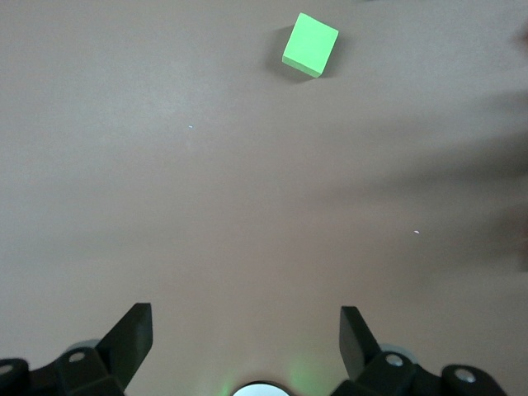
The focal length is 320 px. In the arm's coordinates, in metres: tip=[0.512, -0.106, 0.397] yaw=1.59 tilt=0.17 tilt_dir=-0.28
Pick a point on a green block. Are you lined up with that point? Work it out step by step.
Green block: at (312, 39)
Spot straight below the gripper: (271, 180)
Error right in the image ≈ 0.061 m
Error up in the image ≈ 0.209 m
Image right, in the arm's axes = (cos(yaw), sin(yaw)) = (cos(1.59), sin(1.59)) = (-0.019, 1.000)
Image up, in the arm's axes = (-sin(yaw), cos(yaw)) = (-1.000, -0.019)
Move = error right · image right + error up · image up = 0.061 · (-0.019, 1.000) + 0.209 · (-1.000, -0.019) = (-0.210, 0.057) m
New position = tip + move = (0.512, -0.106) + (-0.210, 0.057) = (0.302, -0.049) m
Distance to move = √((-0.210)² + 0.057²) = 0.218 m
Lined up (within 0.02 m)? 0.218 ≥ 0.02, so no
